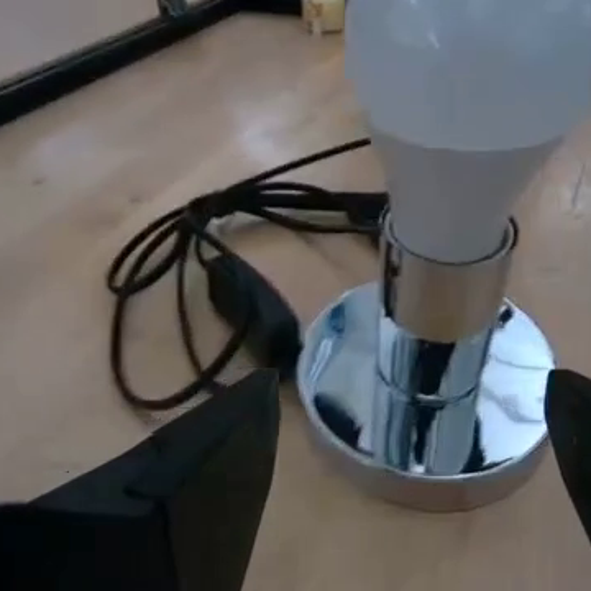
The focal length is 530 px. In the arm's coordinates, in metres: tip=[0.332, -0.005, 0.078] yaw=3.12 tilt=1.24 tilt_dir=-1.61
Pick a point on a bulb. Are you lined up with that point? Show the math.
Bulb: at (473, 71)
Going straight down, the gripper lands at: (380, 570)
Gap right in the image ≈ 0.006 m
Gap up in the image ≈ 0.027 m
Image right, in the arm's axes = (cos(yaw), sin(yaw)) = (cos(3.12), sin(3.12)) = (-1.000, 0.022)
Image up, in the arm's axes = (-sin(yaw), cos(yaw)) = (-0.022, -1.000)
Move = gap right × image right + gap up × image up = 0.006 × (-1.000, 0.022) + 0.027 × (-0.022, -1.000) = (-0.007, -0.027) m
Target = tip + move = (0.332, -0.005) + (-0.007, -0.027) = (0.325, -0.032) m
Length of the move = √((-0.007)² + (-0.027)²) = 0.028 m
Lined up (within 0.02 m)? 0.028 ≥ 0.02, so no
